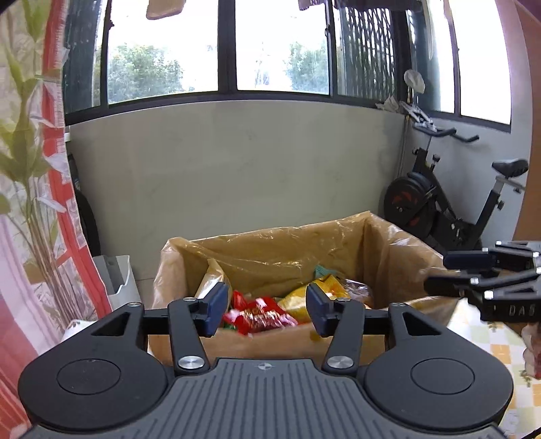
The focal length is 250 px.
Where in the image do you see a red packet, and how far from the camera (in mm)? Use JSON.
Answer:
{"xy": [260, 316], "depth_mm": 231}

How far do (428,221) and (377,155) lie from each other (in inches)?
24.07

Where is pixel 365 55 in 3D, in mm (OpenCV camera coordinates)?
(796, -1393, 1562)

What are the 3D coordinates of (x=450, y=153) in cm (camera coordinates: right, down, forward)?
(127.1, -51.9, 134.2)

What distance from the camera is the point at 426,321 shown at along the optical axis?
0.245 ft

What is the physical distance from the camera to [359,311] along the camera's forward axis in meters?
0.091

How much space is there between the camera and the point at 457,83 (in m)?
1.207

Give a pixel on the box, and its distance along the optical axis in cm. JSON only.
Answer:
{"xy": [399, 250], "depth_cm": 29.6}

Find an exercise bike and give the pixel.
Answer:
[450, 203]

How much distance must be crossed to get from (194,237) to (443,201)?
1514 mm

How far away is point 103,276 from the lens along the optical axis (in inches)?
38.50

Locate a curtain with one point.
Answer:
[30, 169]

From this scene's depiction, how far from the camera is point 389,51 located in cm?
160.7

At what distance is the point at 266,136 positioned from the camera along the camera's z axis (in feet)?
4.490

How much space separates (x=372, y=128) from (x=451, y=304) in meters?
1.692

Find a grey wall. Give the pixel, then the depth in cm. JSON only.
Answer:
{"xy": [237, 162], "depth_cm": 136.3}

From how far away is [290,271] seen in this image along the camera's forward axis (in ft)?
1.148

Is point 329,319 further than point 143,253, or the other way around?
point 143,253

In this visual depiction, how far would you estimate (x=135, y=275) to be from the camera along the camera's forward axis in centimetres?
136.0

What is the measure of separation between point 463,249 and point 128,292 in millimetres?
1708

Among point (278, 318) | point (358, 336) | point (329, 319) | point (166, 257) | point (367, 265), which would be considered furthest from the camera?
point (367, 265)

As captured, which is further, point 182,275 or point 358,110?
point 358,110
